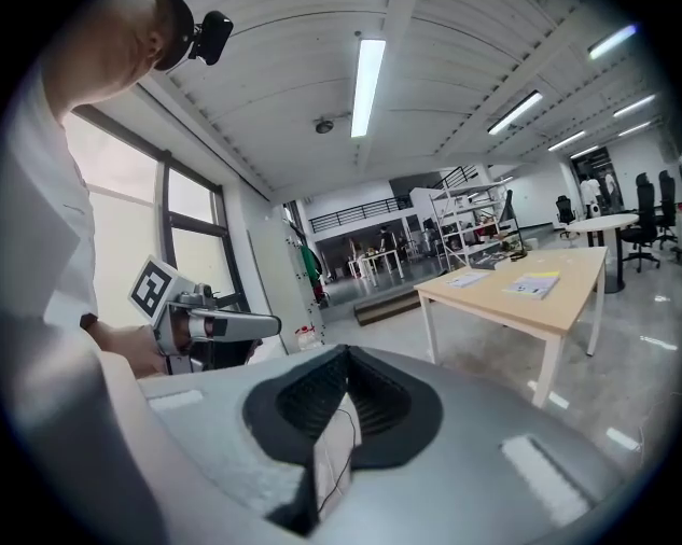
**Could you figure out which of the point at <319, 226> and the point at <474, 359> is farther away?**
The point at <319, 226>, it's more distant.

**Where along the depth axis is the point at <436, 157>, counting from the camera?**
Close to 2.88 m.

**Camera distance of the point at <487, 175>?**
Somewhere near 2.87 m.

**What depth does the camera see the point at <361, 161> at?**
Approximately 2.54 m.

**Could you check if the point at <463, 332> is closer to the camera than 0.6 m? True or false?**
false

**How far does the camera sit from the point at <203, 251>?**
Looks like 1.46 m.

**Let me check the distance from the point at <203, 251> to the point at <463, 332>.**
Somewhere around 2.92 m.

